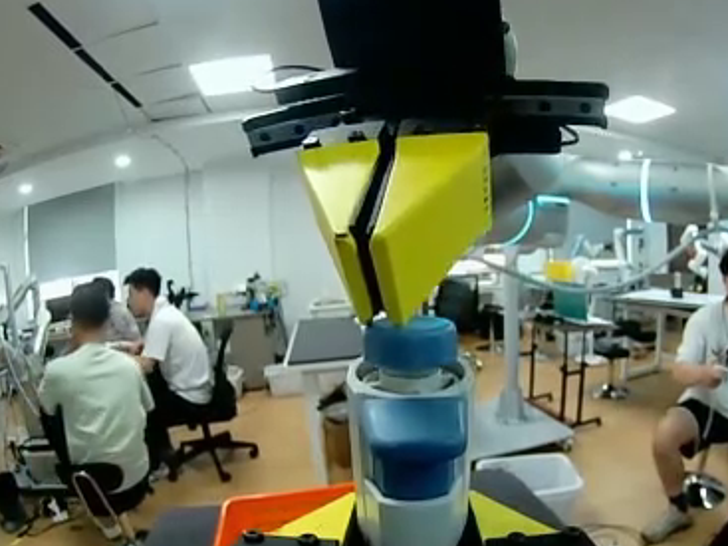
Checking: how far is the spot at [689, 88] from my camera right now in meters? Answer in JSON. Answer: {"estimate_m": 2.66}
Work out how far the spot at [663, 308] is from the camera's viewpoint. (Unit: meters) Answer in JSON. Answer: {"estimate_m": 2.69}
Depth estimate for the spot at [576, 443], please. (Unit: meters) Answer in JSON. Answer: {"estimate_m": 2.19}
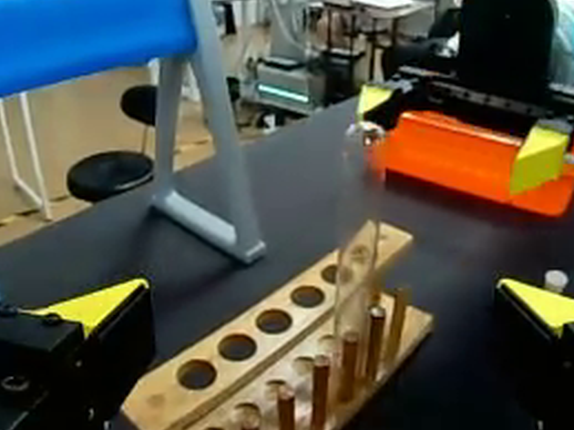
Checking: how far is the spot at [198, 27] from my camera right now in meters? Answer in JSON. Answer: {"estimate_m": 0.38}
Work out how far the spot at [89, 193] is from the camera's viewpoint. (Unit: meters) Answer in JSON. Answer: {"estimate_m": 1.36}
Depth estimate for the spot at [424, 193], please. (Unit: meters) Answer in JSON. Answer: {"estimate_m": 0.58}
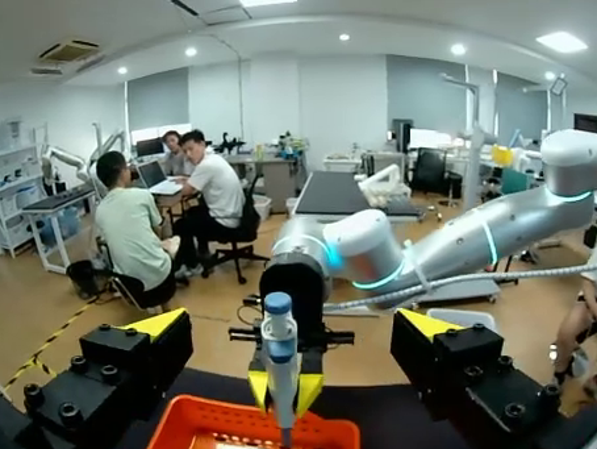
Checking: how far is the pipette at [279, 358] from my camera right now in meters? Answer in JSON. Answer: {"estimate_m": 0.17}
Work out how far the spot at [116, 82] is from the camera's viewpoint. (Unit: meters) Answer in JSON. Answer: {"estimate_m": 4.32}
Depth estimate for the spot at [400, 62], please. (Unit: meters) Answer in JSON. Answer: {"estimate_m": 4.21}
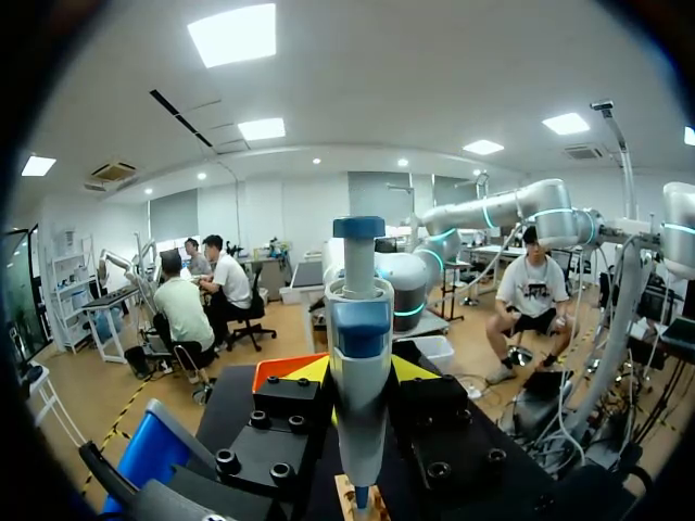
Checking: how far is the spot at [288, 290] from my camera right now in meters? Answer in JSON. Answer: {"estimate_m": 3.71}
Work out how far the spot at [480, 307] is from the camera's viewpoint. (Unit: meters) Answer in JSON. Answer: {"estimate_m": 2.99}
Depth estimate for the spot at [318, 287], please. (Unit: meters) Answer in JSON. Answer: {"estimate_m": 1.77}
